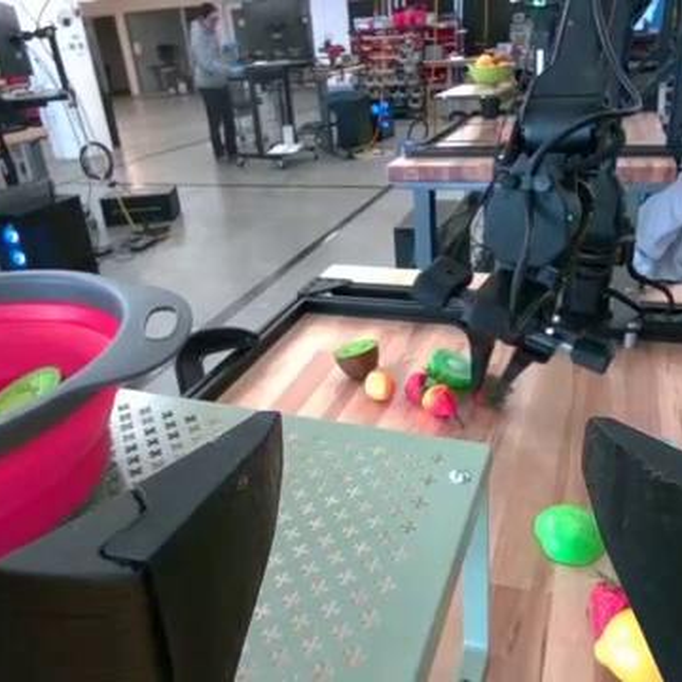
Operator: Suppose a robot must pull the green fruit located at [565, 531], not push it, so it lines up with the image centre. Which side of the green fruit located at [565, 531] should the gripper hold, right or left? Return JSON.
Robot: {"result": "left"}
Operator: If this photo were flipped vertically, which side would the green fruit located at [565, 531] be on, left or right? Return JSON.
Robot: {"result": "right"}
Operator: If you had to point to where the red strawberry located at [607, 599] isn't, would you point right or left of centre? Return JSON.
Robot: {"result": "left"}
